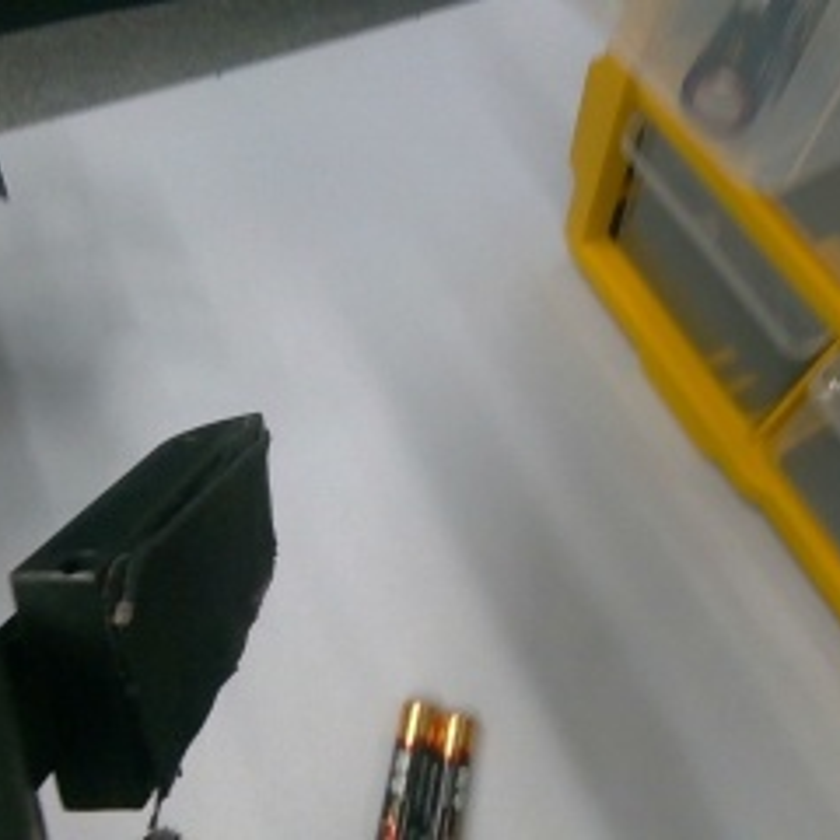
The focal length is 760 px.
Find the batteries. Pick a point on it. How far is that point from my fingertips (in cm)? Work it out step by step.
Where the fingertips would meet: at (552, 463), depth ≈ 11.2 cm
Batteries: at (428, 778), depth ≈ 26.8 cm
Forward = object depth - fingertip depth = 26.8 - 11.2 = 15.6 cm
Right of the fingertips ≈ -3.1 cm
Down from the fingertips ≈ 12.1 cm
Straight-line distance = √(forward² + right² + down²) = √(15.6² + (-3.1)² + 12.1²) = 20.0 cm
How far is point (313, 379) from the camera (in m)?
0.349
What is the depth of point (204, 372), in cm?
34.7
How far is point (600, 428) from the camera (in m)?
0.350
